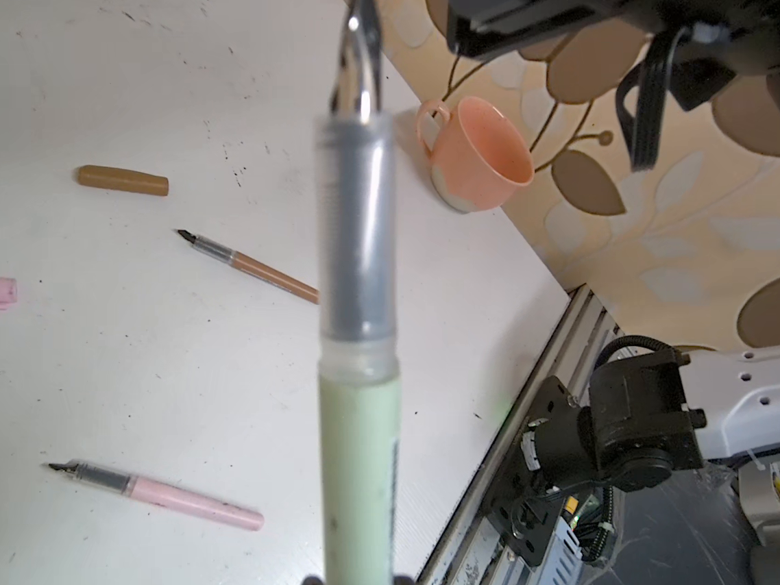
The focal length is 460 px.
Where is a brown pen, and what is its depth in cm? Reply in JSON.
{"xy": [211, 247], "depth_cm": 34.7}
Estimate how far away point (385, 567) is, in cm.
7.2
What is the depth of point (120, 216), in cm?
32.4
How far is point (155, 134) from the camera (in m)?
0.367
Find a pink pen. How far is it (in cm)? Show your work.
Position in the image: (138, 487)
Edges: (50, 463), (263, 523)
Span in pixels = sqrt((263 - 50)^2 + (523 - 463)^2) = 221 px
Physical span ≈ 12.3 cm
Distance from the camera = focal length * physical span / span in pixels = 460 * 12.3 / 221 = 25.6 cm
